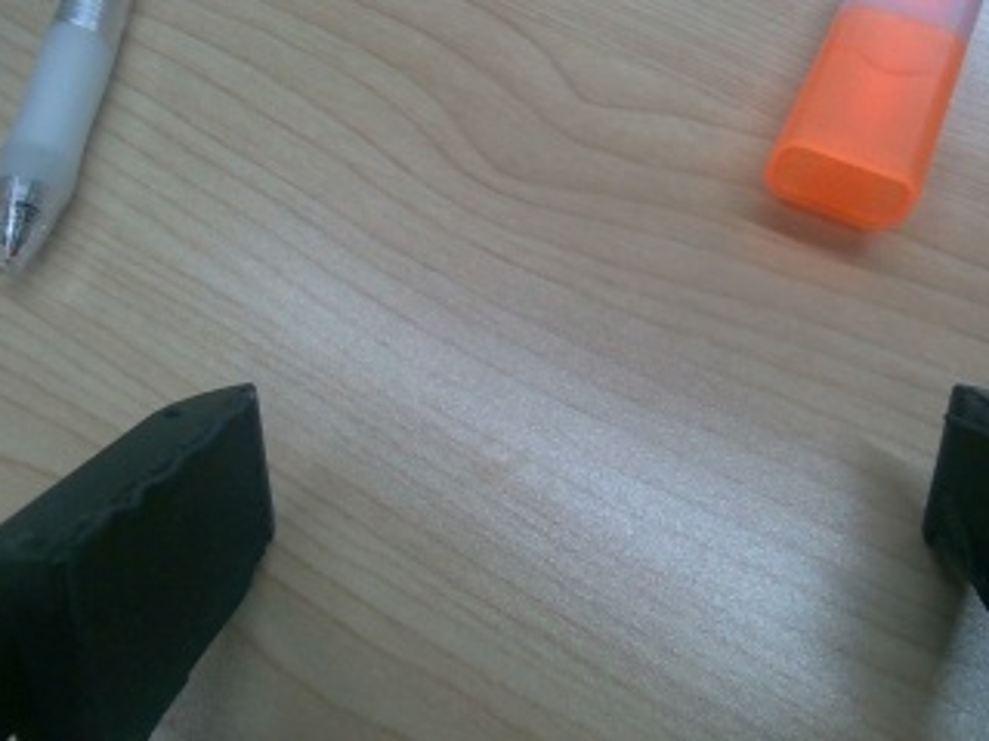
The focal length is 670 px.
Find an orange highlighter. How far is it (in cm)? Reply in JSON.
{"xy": [854, 149], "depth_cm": 10.7}
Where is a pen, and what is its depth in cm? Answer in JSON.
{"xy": [38, 162], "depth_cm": 11.7}
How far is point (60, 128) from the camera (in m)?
0.121
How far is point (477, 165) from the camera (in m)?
0.127
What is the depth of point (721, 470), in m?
0.101
